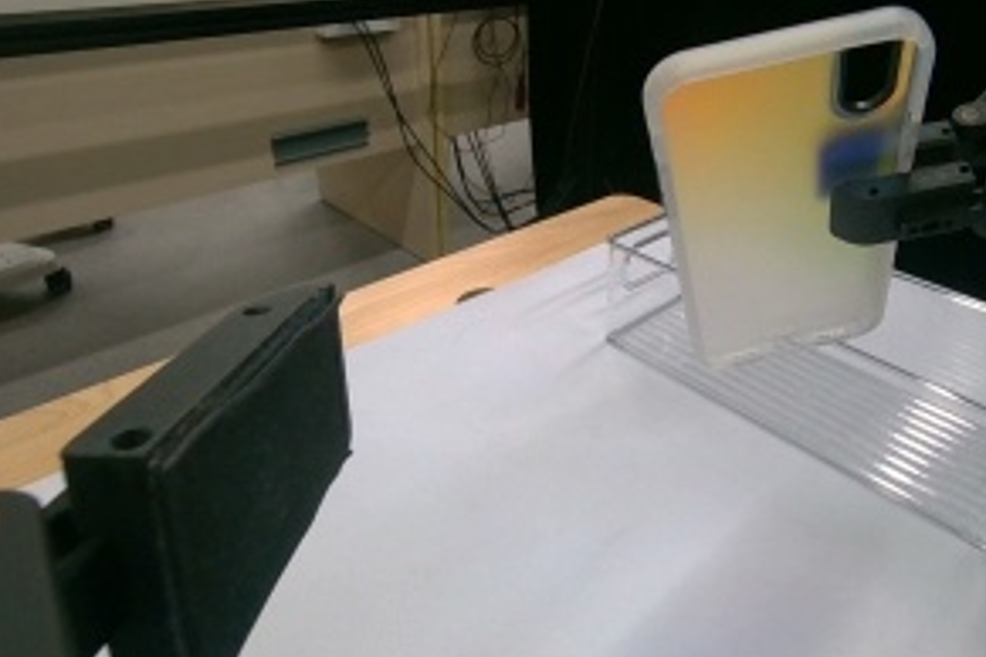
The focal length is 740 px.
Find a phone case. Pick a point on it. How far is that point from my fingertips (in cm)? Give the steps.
Where the fingertips would meet: at (653, 319), depth ≈ 11.4 cm
Phone case: at (760, 130), depth ≈ 20.1 cm
Ahead = object depth - fingertip depth = 20.1 - 11.4 = 8.7 cm
Right of the fingertips ≈ 3.7 cm
Down from the fingertips ≈ -4.6 cm
Straight-line distance = sqrt(ahead^2 + right^2 + down^2) = sqrt(8.7^2 + 3.7^2 + (-4.6)^2) = 10.5 cm
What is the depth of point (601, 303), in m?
0.524
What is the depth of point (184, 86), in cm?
127.2
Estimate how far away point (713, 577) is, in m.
0.320
